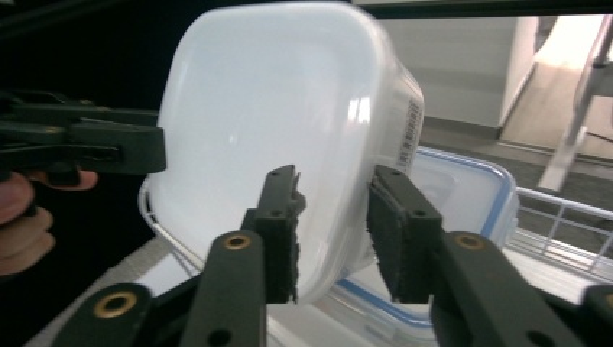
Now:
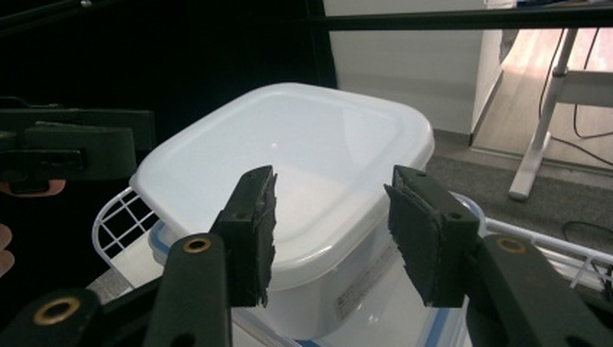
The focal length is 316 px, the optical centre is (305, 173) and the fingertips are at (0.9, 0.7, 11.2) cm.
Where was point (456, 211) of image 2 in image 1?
[494, 127]
